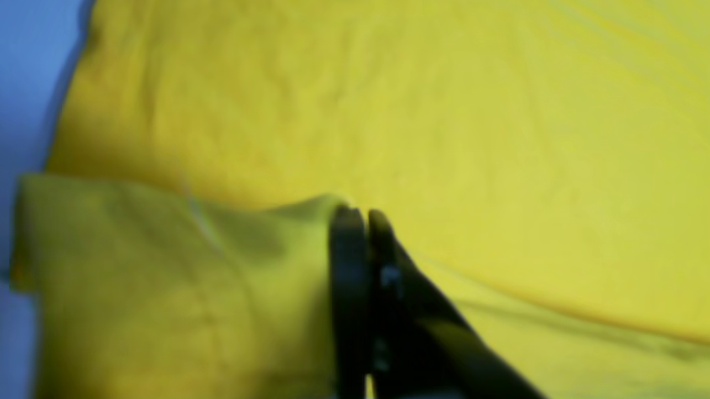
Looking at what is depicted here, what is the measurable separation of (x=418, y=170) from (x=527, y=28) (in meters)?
0.128

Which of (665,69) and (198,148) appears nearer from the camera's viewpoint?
(198,148)

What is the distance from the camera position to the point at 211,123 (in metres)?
0.209

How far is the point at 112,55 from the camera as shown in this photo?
7.41 inches

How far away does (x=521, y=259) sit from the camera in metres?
0.270

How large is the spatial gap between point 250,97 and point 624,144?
10.01 inches

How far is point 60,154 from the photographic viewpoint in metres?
0.174

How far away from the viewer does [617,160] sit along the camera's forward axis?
1.034ft

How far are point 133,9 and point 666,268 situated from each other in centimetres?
35.0

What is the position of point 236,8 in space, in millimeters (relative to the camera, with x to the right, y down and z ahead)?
(-55, -88, 220)

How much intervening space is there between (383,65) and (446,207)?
84mm

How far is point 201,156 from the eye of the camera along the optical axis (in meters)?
0.205

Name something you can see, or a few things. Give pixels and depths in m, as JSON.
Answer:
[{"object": "T-shirt", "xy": [465, 105], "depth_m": 0.272}]

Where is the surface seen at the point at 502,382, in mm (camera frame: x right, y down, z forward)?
(22, 27, 65)

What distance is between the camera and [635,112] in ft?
1.094

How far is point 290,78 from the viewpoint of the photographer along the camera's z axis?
0.228 metres

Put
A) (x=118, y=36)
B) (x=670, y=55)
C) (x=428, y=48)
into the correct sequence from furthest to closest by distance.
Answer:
(x=670, y=55) → (x=428, y=48) → (x=118, y=36)
